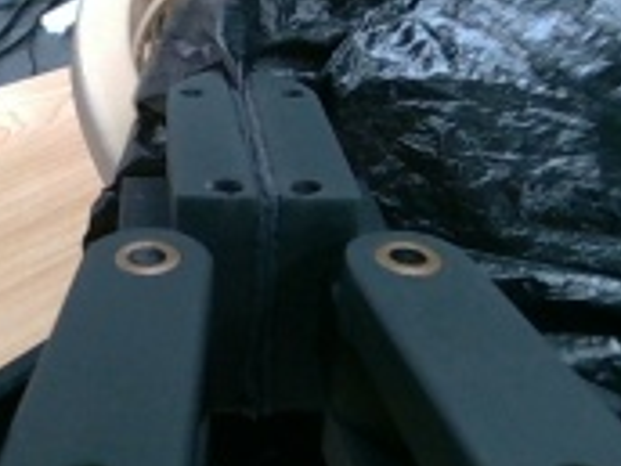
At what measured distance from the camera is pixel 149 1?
7.89 inches

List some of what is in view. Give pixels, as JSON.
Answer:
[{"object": "round pale basket", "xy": [146, 16]}]

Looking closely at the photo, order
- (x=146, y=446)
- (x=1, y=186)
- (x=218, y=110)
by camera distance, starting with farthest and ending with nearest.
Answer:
(x=1, y=186)
(x=218, y=110)
(x=146, y=446)

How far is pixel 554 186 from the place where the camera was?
0.14m

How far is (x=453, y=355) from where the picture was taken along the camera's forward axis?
68 mm

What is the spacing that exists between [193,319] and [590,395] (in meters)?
0.03

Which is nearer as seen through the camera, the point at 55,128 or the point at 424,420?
the point at 424,420

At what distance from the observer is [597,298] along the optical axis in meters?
0.11

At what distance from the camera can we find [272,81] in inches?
4.92

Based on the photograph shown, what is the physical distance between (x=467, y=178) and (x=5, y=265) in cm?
35.7

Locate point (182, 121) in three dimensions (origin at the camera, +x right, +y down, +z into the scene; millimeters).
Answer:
(-17, -15, 104)

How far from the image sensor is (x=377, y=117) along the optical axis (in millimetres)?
144

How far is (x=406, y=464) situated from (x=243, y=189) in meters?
0.03

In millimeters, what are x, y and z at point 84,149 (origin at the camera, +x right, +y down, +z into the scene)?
(-158, -58, 529)

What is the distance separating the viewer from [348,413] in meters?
0.09

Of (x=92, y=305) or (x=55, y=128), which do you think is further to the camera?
(x=55, y=128)

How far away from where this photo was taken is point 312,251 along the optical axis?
91 millimetres
